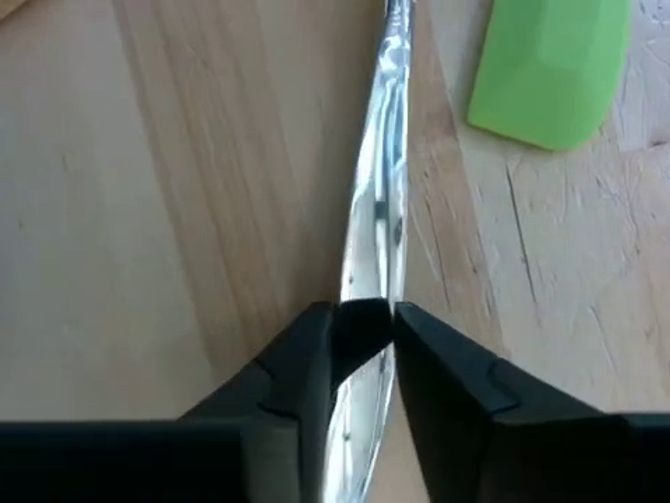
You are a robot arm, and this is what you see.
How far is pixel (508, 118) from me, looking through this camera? 0.105 m
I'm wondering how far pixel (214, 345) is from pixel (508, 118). 0.083 m
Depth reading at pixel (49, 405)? 0.089 m
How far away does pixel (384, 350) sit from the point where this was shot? 0.097 m
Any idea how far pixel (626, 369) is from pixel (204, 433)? 0.116 m
